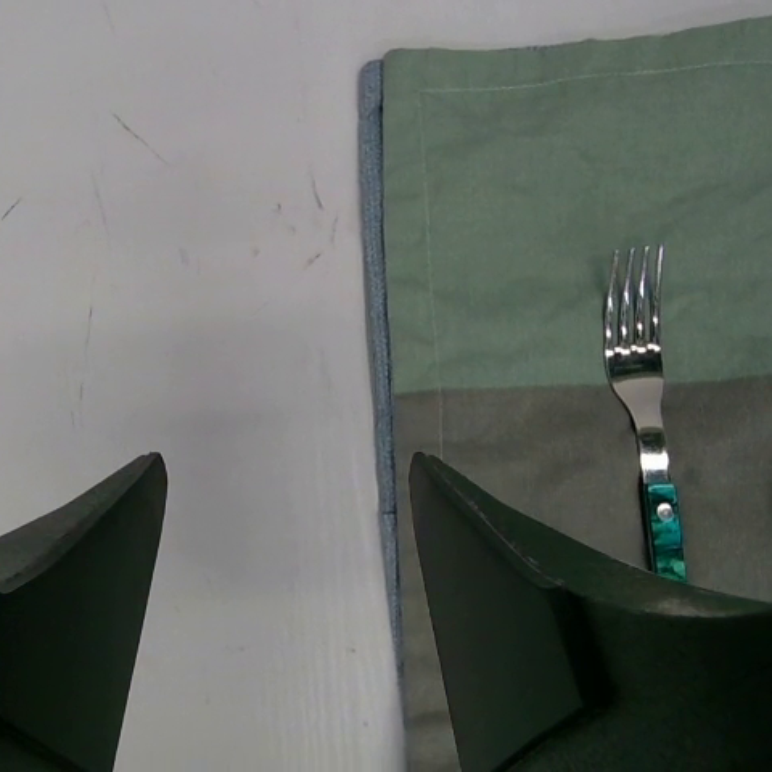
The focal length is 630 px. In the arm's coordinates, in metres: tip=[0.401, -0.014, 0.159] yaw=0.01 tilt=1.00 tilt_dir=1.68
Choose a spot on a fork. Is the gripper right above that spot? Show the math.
Fork: pixel (632, 349)
Where the gripper would land: (335, 466)
Error right in the image ≈ 0.132 m
Error up in the image ≈ 0.052 m
Image right, in the arm's axes = (cos(yaw), sin(yaw)) = (cos(0.01), sin(0.01)) = (1.000, 0.010)
Image up, in the arm's axes = (-sin(yaw), cos(yaw)) = (-0.010, 1.000)
Move = error right × image right + error up × image up = 0.132 × (1.000, 0.010) + 0.052 × (-0.010, 1.000) = (0.131, 0.053) m
Target = tip + move = (0.401, -0.014) + (0.131, 0.053) = (0.532, 0.039) m
Length of the move = √(0.131² + 0.053²) = 0.141 m
Lined up (within 0.02 m)? 0.141 ≥ 0.02, so no
